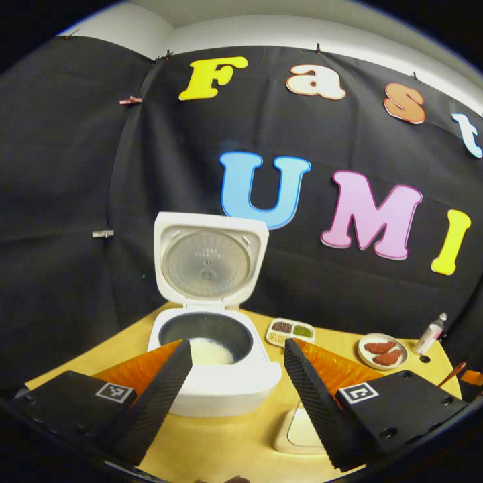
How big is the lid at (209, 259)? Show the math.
True span ≈ 24.2 cm
Edge pixels: (154, 257), (262, 262)
Span in the image = √((262 - 154)² + (262 - 257)²) = 108 px
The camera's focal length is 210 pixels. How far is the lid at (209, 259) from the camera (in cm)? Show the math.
Depth = focal length · true span / span in the image = 210 · 24.2 / 108 = 47.1 cm
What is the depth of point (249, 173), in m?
0.745
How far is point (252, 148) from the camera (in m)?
0.720
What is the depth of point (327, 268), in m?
0.733
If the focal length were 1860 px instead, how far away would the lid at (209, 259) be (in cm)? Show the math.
Depth = focal length · true span / span in the image = 1860 · 24.2 / 108 = 416.8 cm
